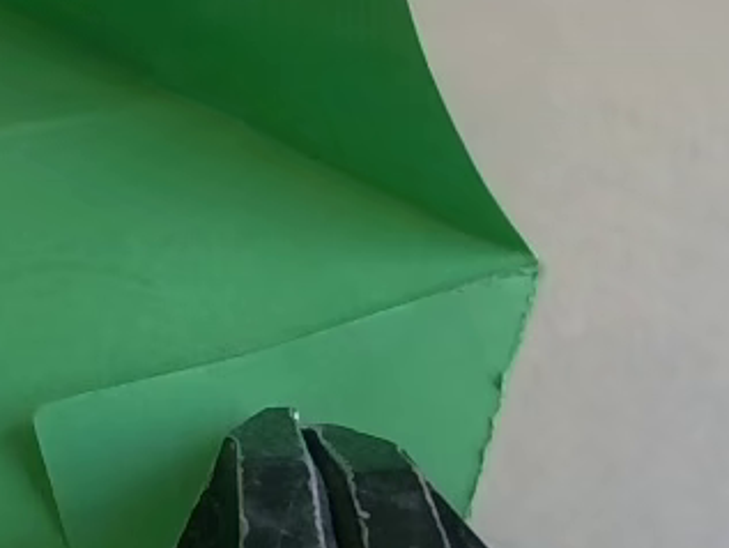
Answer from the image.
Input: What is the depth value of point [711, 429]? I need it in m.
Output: 0.119 meters.
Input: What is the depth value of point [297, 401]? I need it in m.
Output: 0.110 meters.
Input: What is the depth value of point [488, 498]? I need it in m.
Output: 0.105 meters.
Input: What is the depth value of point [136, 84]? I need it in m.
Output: 0.139 meters.
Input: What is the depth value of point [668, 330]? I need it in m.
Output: 0.127 meters.
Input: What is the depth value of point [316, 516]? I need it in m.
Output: 0.072 meters.
